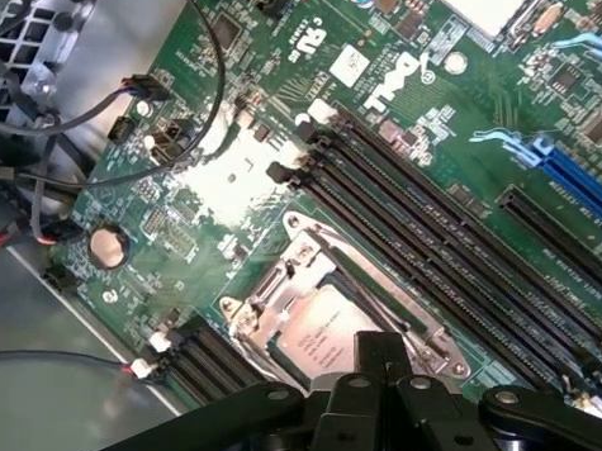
1. What's the depth of the spot at (539,281) in this frame?
18 cm.
2. Can you measure the metal-framed socket seen at (268,304) to the motherboard seen at (442,103)?
12 cm.
3. Is the motherboard seen at (442,103) nearer to the camera than the spot at (66,9), or the other way round?
The motherboard seen at (442,103).
4. What is the distance between the camera and the metal-framed socket seen at (268,304)?
23 cm.
5. Camera-to-spot at (359,47) range?
19 cm.
